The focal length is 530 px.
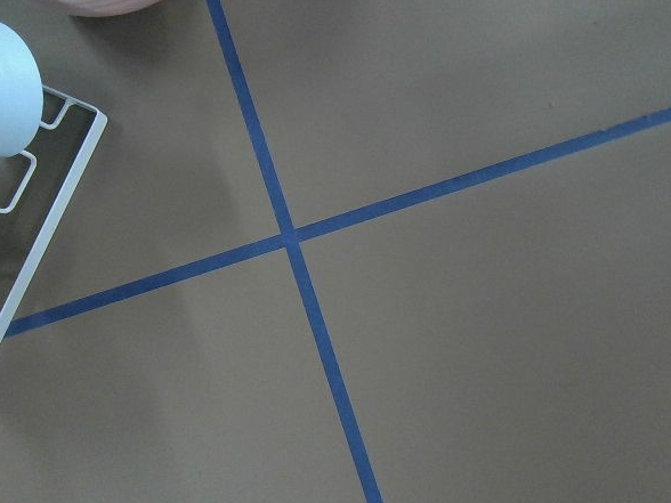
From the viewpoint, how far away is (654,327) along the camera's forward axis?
0.359 metres

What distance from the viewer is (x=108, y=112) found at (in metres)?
0.384

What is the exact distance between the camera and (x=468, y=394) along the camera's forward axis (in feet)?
1.167

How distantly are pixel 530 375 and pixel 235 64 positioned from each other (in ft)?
0.985

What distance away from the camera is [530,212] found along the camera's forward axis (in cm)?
36.9

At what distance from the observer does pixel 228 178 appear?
376mm

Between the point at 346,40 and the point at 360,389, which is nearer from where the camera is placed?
the point at 360,389

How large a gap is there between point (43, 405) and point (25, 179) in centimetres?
15.8

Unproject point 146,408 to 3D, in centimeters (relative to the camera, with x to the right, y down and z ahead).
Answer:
(-12.8, 10.7, 35.9)

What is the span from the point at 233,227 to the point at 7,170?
0.168 metres

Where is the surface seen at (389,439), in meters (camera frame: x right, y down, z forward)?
(0.036, 0.126, 0.354)

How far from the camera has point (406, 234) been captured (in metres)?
0.369

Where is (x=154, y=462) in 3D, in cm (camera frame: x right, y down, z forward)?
(-12.1, 14.2, 35.5)

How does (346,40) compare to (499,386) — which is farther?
(346,40)

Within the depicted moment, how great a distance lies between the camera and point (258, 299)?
366mm

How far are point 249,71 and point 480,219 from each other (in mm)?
197

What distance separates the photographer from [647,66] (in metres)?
0.380

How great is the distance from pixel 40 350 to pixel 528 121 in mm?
377

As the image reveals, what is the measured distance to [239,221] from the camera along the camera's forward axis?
37.3cm

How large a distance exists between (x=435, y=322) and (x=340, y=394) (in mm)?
81
